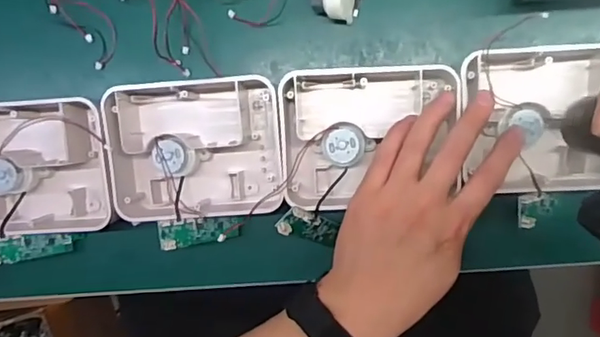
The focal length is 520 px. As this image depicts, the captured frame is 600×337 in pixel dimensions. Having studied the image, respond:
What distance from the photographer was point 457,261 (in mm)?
333

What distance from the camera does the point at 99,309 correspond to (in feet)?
3.050

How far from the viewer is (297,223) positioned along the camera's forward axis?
0.381 meters

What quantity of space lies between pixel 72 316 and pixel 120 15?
2.180 feet

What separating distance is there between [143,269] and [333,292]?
0.590 ft

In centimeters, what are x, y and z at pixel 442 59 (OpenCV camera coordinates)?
(10.9, -8.3, 39.8)

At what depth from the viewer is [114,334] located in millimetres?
943

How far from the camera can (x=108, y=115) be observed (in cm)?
38.8

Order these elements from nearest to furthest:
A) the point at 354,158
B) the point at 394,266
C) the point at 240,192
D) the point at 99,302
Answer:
1. the point at 394,266
2. the point at 354,158
3. the point at 240,192
4. the point at 99,302

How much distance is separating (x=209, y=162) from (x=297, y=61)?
10.6 cm

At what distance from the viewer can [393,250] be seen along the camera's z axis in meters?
0.329

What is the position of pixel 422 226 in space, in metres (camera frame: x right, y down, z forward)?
(0.078, 0.037, 0.326)

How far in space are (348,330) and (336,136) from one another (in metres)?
0.135

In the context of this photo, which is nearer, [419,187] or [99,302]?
[419,187]

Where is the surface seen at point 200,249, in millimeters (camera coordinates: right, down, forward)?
(-83, 68, 435)

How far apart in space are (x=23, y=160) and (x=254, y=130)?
17.9 cm

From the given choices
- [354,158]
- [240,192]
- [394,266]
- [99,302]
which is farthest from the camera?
[99,302]

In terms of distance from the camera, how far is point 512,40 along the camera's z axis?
39.9 cm

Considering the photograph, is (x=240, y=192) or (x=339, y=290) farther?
(x=240, y=192)

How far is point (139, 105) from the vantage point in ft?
1.369

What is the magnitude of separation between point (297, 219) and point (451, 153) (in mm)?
120

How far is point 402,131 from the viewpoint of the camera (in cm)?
35.3

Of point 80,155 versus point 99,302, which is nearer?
point 80,155
